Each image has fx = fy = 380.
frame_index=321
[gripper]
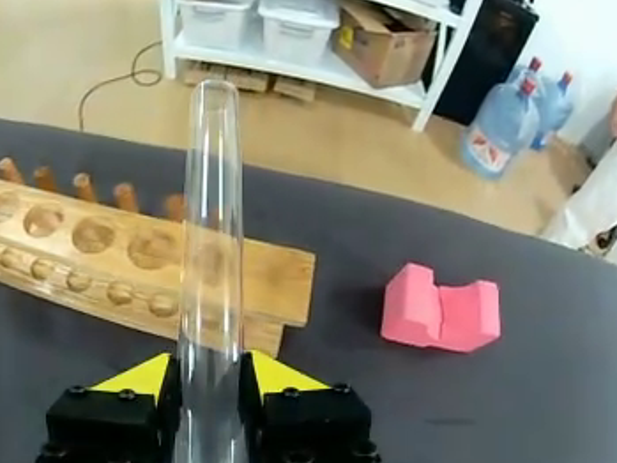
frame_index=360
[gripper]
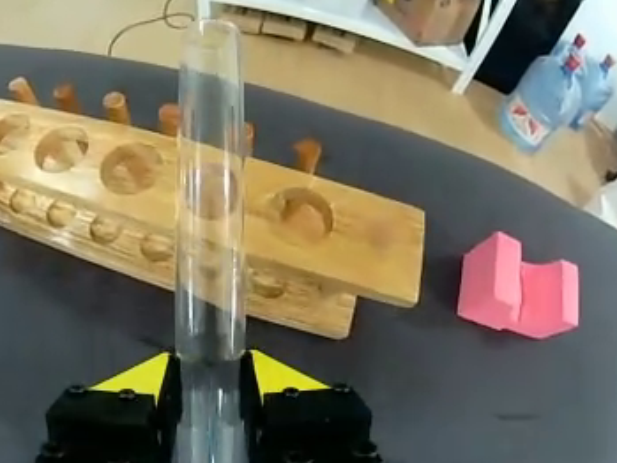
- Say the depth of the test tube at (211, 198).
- 10.6 cm
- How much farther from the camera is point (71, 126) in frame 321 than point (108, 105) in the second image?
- 111.1 cm
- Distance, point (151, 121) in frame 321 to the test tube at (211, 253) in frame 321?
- 142.1 cm
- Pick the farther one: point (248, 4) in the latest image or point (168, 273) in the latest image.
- point (248, 4) in the latest image
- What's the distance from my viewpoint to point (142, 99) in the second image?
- 22.7 cm
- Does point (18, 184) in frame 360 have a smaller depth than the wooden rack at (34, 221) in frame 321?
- yes
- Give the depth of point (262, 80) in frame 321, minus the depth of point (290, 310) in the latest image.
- 132.1 cm
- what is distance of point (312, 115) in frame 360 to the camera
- 25.1 cm
